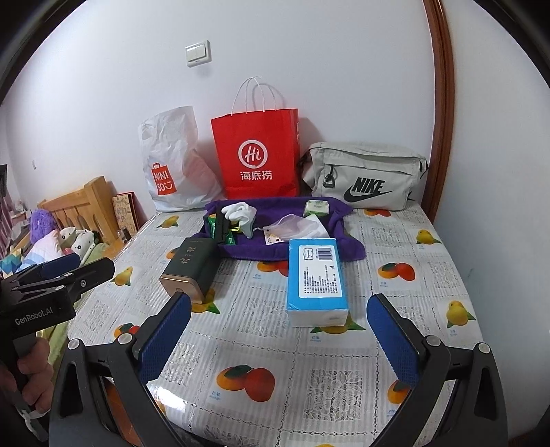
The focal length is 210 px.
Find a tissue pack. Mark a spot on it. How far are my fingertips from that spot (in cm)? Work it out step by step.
Where the fingertips would meet: at (281, 292), depth ≈ 12.9 cm
Tissue pack: at (316, 278), depth ≈ 32.0 cm
Ahead = object depth - fingertip depth = 32.0 - 12.9 = 19.1 cm
Right of the fingertips ≈ 5.6 cm
Down from the fingertips ≈ 3.3 cm
Straight-line distance = √(ahead² + right² + down²) = √(19.1² + 5.6² + 3.3²) = 20.2 cm
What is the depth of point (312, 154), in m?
0.555
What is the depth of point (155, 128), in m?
0.462
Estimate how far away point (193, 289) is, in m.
0.338
